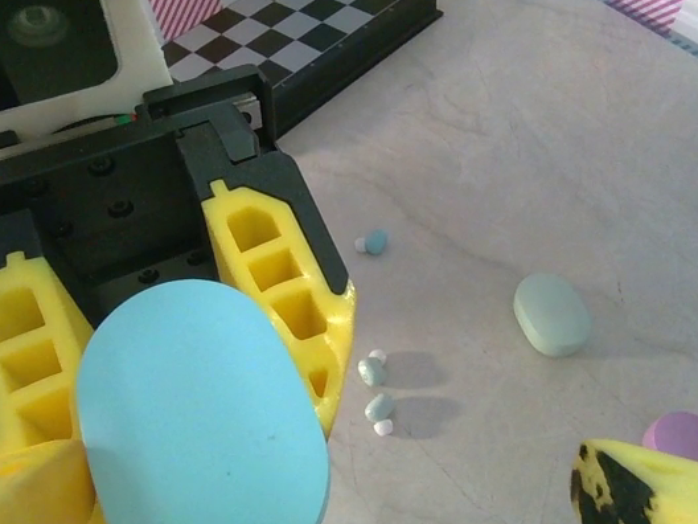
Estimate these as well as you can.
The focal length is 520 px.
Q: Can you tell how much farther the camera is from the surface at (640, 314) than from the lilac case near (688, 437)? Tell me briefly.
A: Depth difference is 7.5 centimeters.
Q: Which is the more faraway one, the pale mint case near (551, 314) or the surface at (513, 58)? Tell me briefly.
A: The surface at (513, 58) sits farther back.
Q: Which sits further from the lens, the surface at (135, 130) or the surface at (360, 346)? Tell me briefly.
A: I'd go with the surface at (360, 346).
